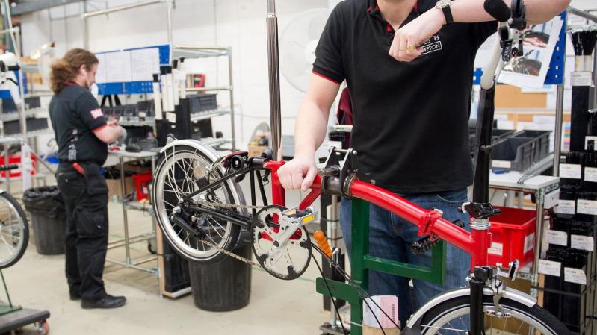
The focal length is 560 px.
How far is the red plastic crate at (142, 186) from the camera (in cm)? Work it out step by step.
Edge pixels: (142, 172), (142, 200)
True span ~ 25.6 cm
Span in the image = 200 - 172 = 28 px
Distance from the camera = focal length * true span / span in the image = 560 * 25.6 / 28 = 512.0 cm
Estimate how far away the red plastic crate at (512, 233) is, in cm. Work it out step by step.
Edge pixels: (506, 206), (506, 267)
True span ~ 25.8 cm
Span in the image = 267 - 206 = 61 px
Distance from the camera = focal length * true span / span in the image = 560 * 25.8 / 61 = 236.9 cm
